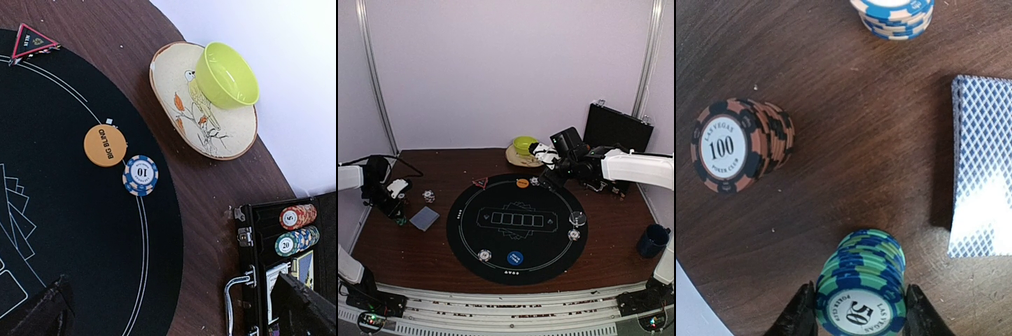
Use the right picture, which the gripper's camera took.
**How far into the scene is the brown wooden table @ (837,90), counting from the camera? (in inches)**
4.7 in

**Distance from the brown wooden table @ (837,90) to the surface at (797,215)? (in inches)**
2.9 in

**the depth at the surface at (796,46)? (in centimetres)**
12.1 cm

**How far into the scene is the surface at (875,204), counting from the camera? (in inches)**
4.9 in

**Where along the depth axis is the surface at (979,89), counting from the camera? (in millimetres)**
89 mm

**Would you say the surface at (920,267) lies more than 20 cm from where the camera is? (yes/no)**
No

